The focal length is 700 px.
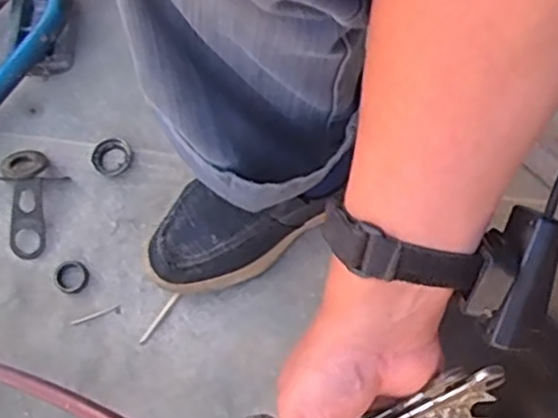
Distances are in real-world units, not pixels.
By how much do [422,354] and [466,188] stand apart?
0.100 m

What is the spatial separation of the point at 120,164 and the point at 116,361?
0.199 metres

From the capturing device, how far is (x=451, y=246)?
1.109ft

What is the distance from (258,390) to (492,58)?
43.8 centimetres

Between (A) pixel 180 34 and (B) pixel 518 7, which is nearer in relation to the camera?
(B) pixel 518 7

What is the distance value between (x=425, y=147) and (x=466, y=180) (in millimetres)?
28

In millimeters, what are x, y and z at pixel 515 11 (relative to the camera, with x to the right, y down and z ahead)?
(92, -76, 272)

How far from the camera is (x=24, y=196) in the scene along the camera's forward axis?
27.38 inches

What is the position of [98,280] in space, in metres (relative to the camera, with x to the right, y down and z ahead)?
(-0.175, 0.069, 0.680)

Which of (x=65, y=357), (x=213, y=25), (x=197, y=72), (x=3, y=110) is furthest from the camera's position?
(x=3, y=110)

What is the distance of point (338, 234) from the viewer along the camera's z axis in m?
0.346

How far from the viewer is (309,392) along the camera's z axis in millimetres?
362

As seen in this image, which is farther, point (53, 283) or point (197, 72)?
point (53, 283)

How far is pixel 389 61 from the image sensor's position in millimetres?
295

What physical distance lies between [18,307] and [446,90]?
0.529 m

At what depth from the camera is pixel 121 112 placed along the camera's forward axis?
73.7cm

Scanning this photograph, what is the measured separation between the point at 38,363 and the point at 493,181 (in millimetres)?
498

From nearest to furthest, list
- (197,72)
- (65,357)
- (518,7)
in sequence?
(518,7)
(197,72)
(65,357)

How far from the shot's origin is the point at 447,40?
0.917 ft

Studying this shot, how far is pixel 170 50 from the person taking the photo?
0.414 metres

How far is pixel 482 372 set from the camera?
374 mm

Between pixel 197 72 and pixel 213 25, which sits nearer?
pixel 213 25

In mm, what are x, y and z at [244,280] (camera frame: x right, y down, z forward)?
(-34, 68, 669)
